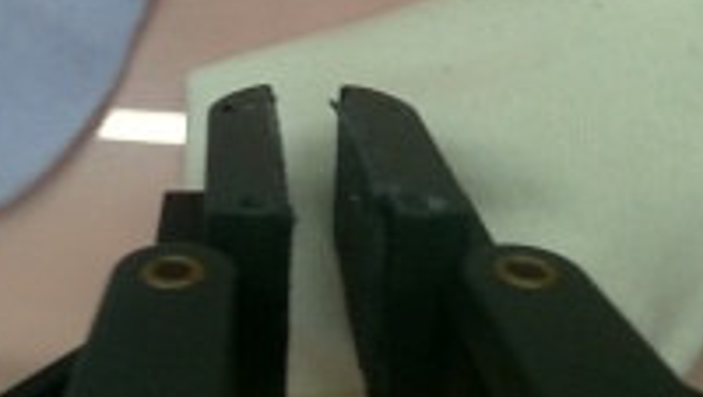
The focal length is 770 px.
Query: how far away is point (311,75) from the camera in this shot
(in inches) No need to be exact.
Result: 4
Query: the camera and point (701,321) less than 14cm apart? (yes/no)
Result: yes
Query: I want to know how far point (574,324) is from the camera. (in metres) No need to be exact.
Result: 0.07
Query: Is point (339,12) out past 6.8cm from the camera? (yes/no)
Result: yes
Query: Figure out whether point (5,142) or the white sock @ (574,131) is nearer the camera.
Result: white sock @ (574,131)
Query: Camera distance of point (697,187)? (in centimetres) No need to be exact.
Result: 10
